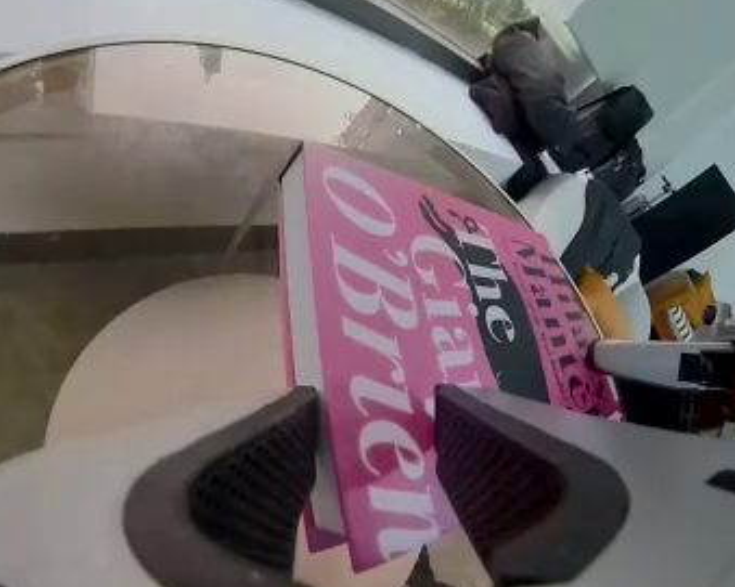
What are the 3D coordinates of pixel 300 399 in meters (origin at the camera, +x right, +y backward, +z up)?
(-0.018, -0.090, -0.030)

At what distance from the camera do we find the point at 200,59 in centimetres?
16.4

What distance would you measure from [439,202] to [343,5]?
55.3cm

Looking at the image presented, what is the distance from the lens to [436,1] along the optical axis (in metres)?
0.563

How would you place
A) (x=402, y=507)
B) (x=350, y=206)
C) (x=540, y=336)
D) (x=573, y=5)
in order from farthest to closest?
(x=573, y=5) → (x=540, y=336) → (x=350, y=206) → (x=402, y=507)

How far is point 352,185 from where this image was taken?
129 millimetres

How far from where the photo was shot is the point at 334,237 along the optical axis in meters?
0.119

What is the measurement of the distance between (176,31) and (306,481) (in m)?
0.386

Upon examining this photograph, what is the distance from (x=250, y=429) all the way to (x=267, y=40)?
0.428 metres

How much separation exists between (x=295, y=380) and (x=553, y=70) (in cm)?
88.9

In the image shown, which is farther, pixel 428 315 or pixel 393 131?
pixel 393 131

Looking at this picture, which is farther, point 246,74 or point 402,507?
point 246,74

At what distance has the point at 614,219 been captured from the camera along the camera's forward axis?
0.847m

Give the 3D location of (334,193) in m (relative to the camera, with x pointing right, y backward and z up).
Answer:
(-0.013, -0.124, 0.039)

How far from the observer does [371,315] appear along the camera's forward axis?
0.117 meters

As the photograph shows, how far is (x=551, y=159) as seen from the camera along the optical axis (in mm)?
943

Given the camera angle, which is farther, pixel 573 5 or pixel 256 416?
pixel 573 5

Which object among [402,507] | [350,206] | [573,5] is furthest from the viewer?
[573,5]

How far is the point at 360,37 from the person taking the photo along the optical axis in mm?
475

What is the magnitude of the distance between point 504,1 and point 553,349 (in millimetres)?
912

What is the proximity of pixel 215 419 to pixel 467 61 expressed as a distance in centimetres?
90.7

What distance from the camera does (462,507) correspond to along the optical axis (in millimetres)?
87

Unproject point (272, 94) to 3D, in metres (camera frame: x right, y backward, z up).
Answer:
(-0.075, -0.216, 0.151)
